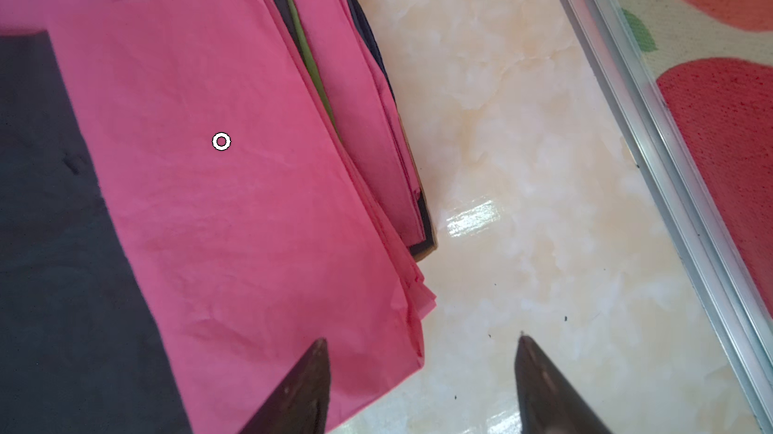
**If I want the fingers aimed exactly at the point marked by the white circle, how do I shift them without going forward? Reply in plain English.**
The in-plane displacement between the gripper axis and the point marked by the white circle amounts to 8 cm to the left and 4 cm up.

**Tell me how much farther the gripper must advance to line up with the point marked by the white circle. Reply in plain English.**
Projected onto the approach axis, the distance from the fingertips to the point marked by the white circle comes to 6 cm.

